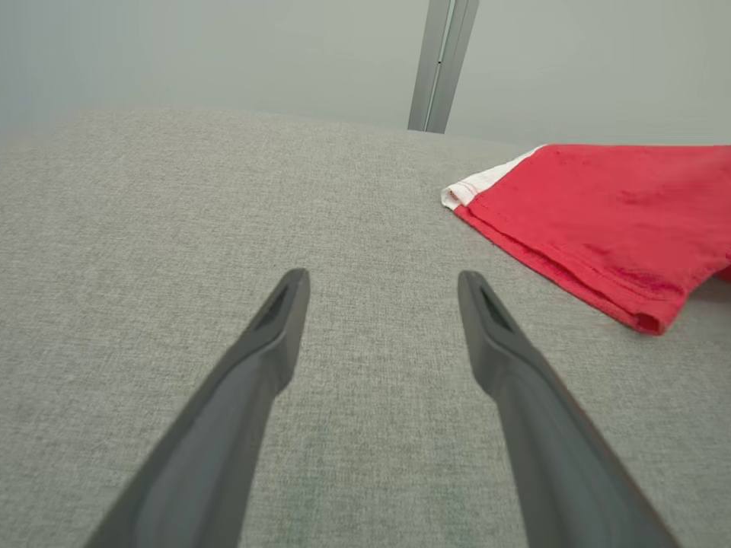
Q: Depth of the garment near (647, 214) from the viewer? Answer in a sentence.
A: The z-distance from the camera to the garment near (647, 214) is 9.0 inches.
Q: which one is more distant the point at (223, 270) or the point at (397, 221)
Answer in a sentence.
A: Comparing how far the point at (223, 270) and the point at (397, 221) are from the camera, the farther is the point at (397, 221).
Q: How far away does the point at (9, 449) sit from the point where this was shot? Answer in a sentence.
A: In camera coordinates, the point at (9, 449) has a depth of 5.4 inches.
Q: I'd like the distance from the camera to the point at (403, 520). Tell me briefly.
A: The depth at the point at (403, 520) is 5.3 inches.
